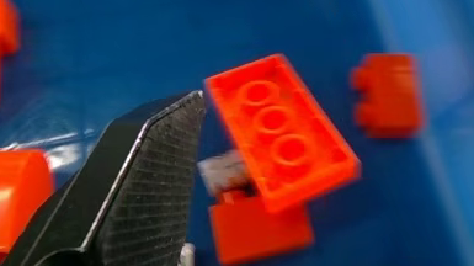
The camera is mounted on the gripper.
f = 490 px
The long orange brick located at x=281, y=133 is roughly 3.0 cm across.
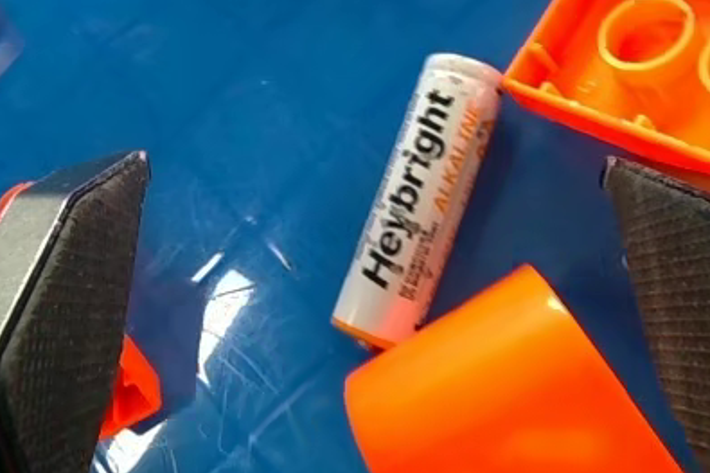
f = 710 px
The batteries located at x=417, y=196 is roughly 1.4 cm across.
